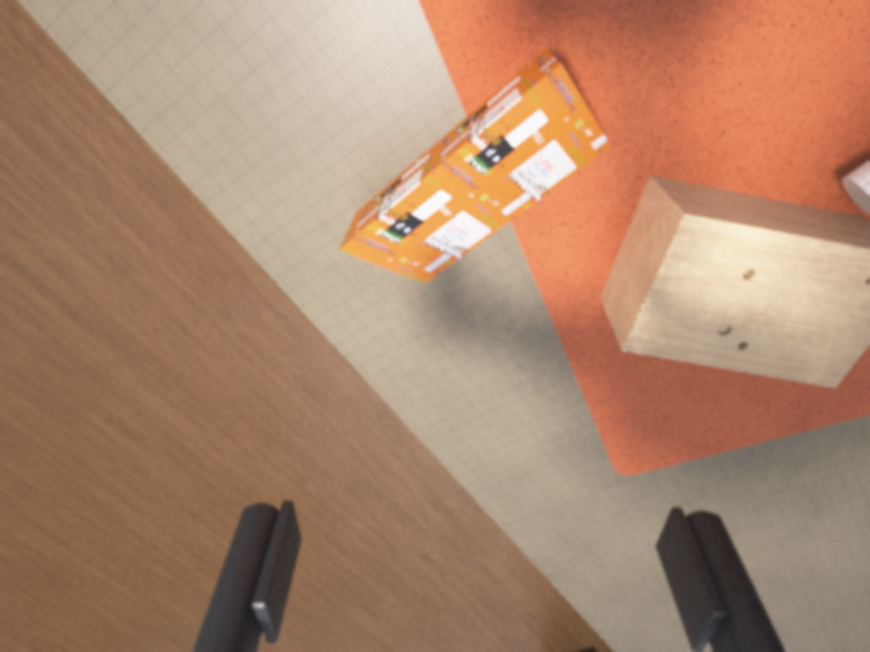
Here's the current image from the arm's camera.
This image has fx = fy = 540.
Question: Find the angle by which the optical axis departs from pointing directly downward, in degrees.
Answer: 33 deg

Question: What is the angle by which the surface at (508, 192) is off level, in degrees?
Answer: 40 deg

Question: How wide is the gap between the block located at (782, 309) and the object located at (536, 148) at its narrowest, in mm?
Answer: 31 millimetres

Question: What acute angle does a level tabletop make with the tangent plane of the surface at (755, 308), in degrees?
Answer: 0 deg

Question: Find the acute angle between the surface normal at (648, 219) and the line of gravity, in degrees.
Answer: 90 deg

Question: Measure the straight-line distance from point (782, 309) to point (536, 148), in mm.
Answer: 164 millimetres

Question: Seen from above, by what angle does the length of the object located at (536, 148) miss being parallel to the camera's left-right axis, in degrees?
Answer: 41 deg

